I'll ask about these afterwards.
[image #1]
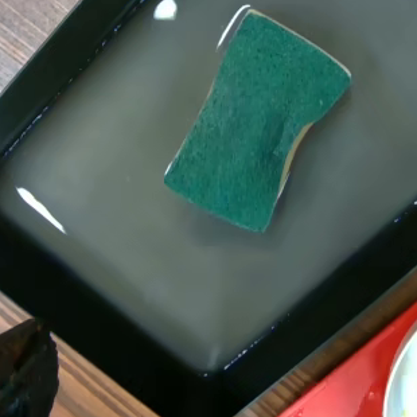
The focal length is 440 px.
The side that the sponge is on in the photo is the right.
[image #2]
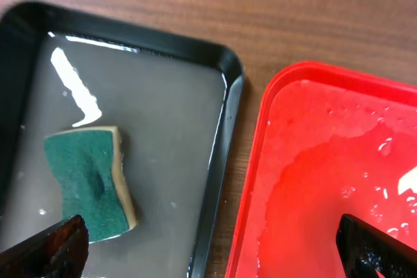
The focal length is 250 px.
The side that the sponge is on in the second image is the left.
